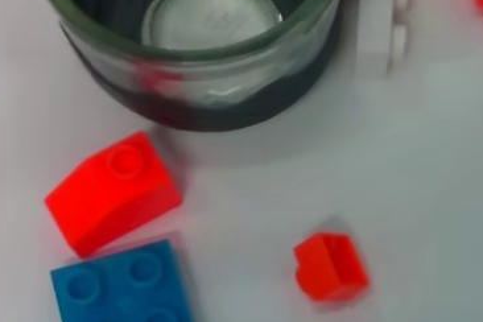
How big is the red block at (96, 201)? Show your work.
Real size ≈ 3.1 cm
Edge pixels: (57, 224), (163, 165)
Size in pixels = √((163 - 57)² + (224 - 165)²) = 121 px
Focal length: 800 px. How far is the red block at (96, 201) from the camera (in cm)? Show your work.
Depth = focal length · real size / size in pixels = 800 · 3.1 / 121 = 20.5 cm
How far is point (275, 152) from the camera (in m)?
0.226
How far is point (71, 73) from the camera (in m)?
0.230
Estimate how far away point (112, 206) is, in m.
0.204
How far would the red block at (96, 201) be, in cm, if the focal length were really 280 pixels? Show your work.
Depth = focal length · real size / size in pixels = 280 · 3.1 / 121 = 7.2 cm
